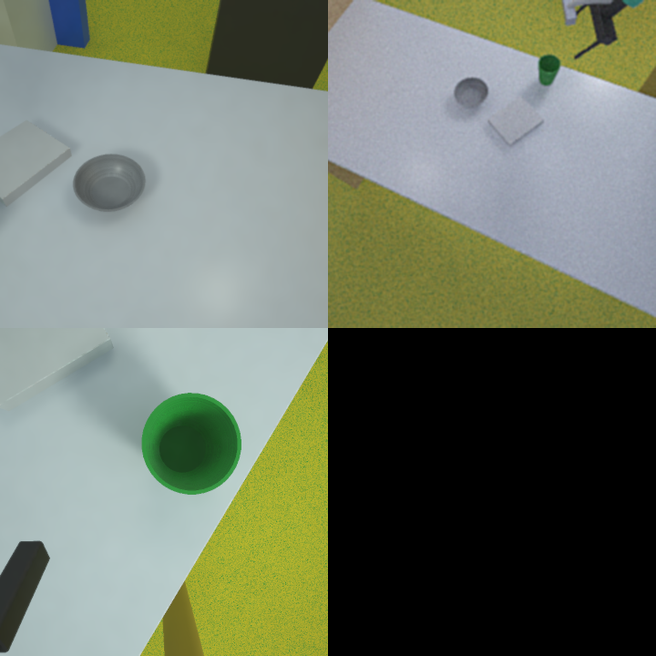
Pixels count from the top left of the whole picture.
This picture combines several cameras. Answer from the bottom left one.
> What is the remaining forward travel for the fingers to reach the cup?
7.4 in
